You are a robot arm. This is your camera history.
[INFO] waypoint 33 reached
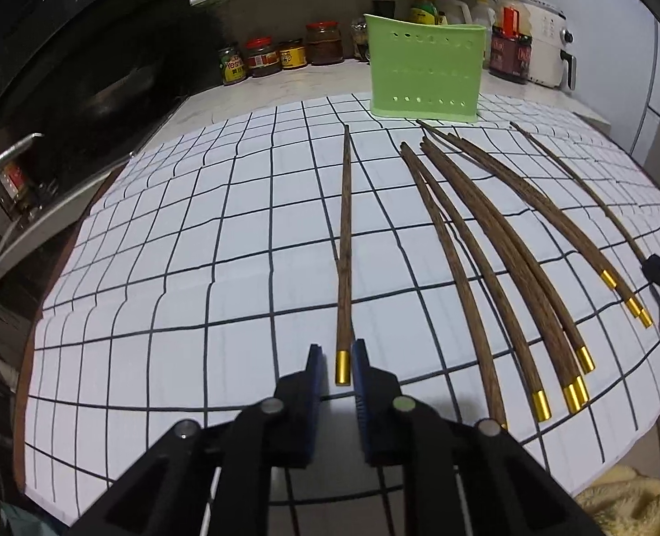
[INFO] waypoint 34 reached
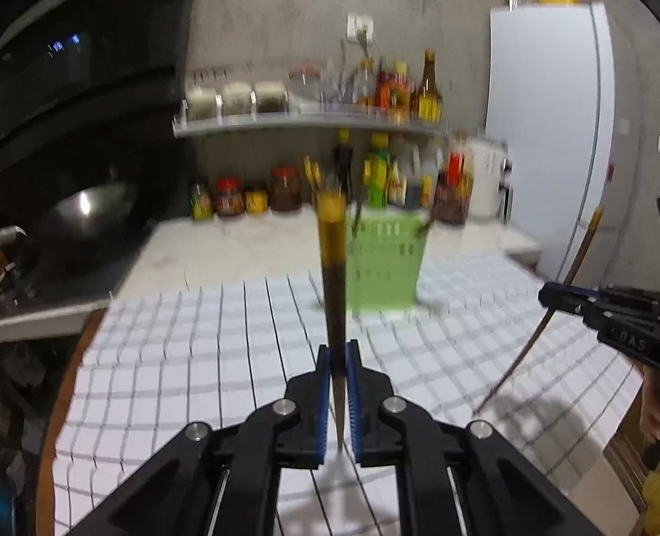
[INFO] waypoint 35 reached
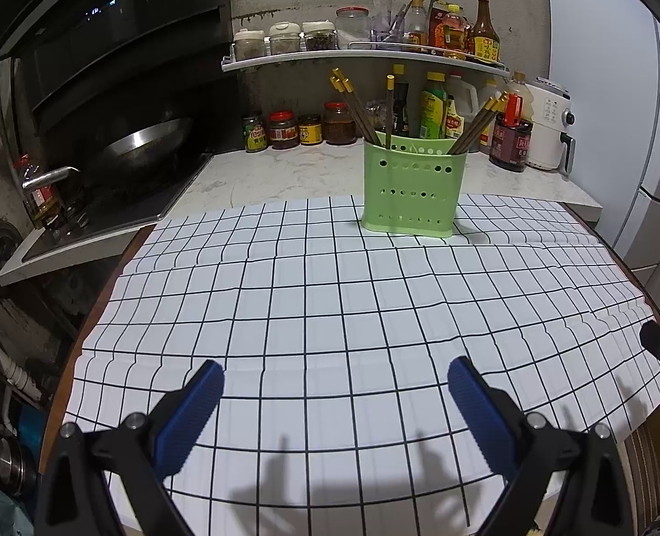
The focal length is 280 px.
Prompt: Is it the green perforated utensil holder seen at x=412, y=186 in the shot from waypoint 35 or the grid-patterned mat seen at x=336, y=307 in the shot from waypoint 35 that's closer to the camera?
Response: grid-patterned mat

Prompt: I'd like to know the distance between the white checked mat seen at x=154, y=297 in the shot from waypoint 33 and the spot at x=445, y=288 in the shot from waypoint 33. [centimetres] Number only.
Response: 18.4

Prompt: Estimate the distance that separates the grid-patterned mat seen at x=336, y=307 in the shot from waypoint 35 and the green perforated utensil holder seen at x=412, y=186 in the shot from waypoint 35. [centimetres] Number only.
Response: 19.1

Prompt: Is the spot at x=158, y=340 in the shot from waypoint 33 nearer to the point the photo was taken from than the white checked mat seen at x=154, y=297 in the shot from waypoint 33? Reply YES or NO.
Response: YES

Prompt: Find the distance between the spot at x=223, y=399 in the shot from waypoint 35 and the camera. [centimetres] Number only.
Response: 21.8

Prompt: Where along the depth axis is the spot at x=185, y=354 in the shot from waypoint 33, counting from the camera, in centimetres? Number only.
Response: 13.4

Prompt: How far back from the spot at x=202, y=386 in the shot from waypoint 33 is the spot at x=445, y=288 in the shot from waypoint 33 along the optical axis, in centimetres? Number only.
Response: 2.1

